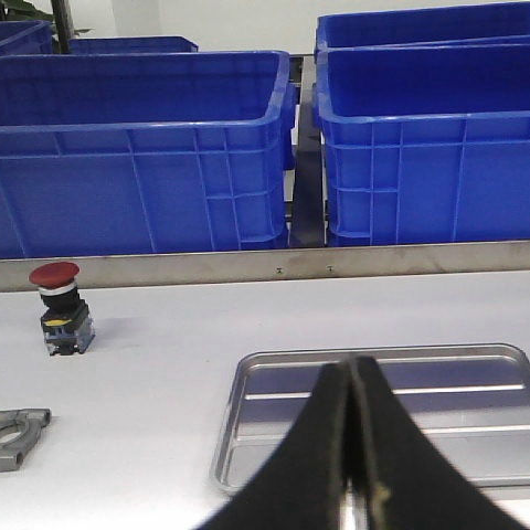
How should the jaws travel relative to themselves to get to the silver-grey ribbed tray @ (x=454, y=414) in inches?
right by 3.1 in, down by 7.1 in, forward by 9.3 in
